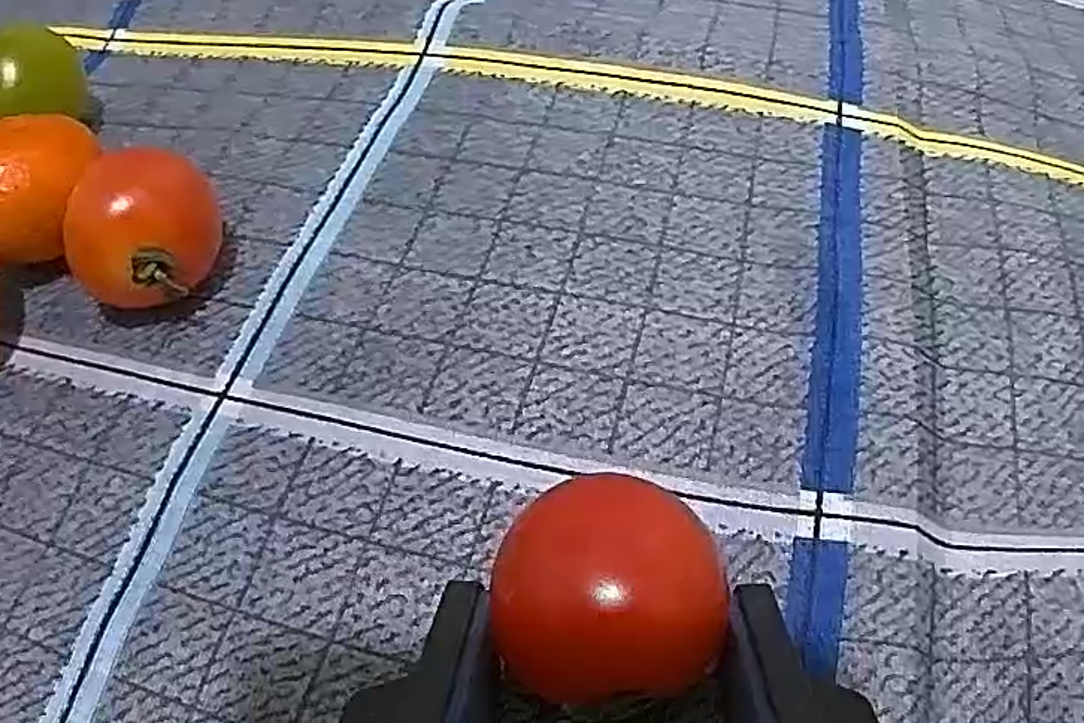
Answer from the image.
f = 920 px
- To place a cup beside the green fruit at pixel <17, 73> on the side away from the red tomato at pixel <606, 592>, should it go left or right of the green fruit at pixel <17, 73> in the image? Return JSON.
- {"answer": "left"}
- Which sits closer to the frame's left border: the green fruit at pixel <17, 73> or the red tomato at pixel <606, 592>? Return JSON.
- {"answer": "the green fruit"}
- If this photo were flipped upside down, would the green fruit at pixel <17, 73> appear below the red tomato at pixel <606, 592>? Return JSON.
- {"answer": "yes"}
- Suppose a haze effect is added that grows stronger toward the bottom of the picture; which of the green fruit at pixel <17, 73> or the red tomato at pixel <606, 592> looks hazier? Return JSON.
- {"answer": "the red tomato"}
